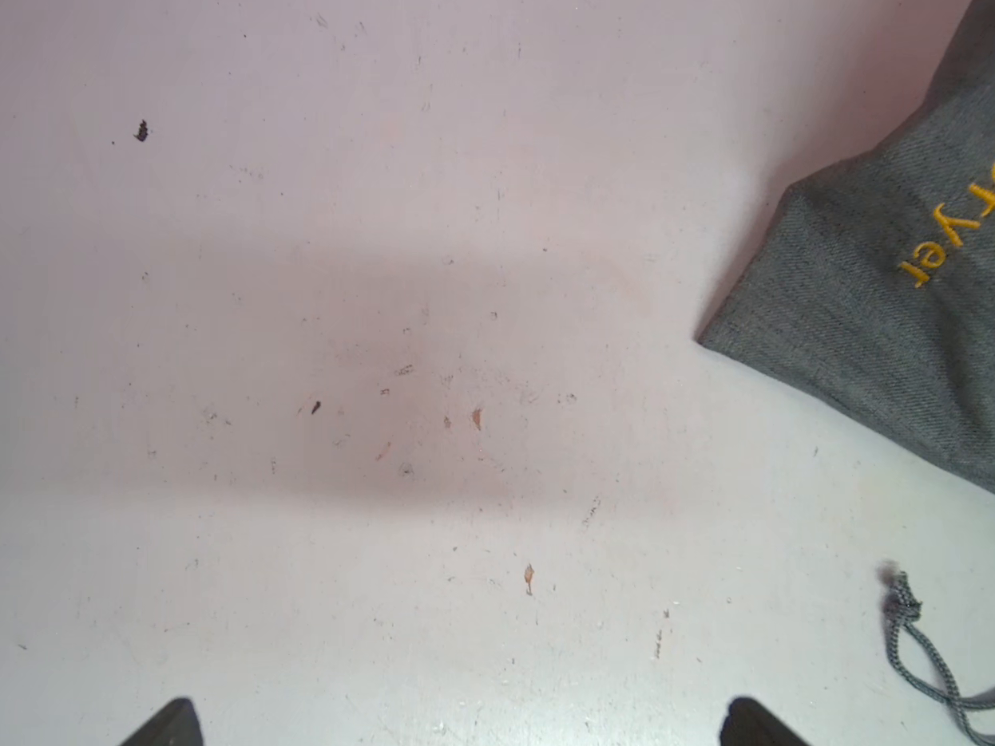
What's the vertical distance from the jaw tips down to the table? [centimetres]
The drop is 11.7 cm.
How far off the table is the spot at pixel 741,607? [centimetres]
It's 0.0 cm up.
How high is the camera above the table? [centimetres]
The camera is at 21.7 cm.
